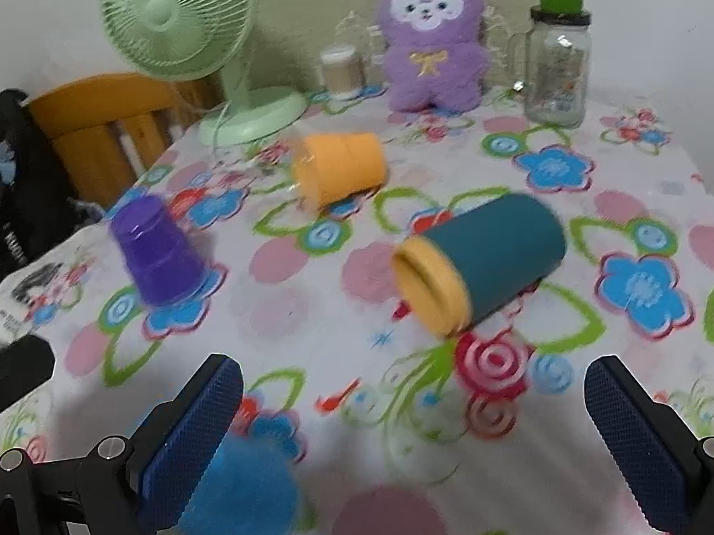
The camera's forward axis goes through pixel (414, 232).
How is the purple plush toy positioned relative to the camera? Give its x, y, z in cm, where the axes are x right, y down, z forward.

(2.6, -25.3, 46.0)

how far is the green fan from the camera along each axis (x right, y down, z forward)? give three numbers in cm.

(-25.8, -25.8, 35.7)

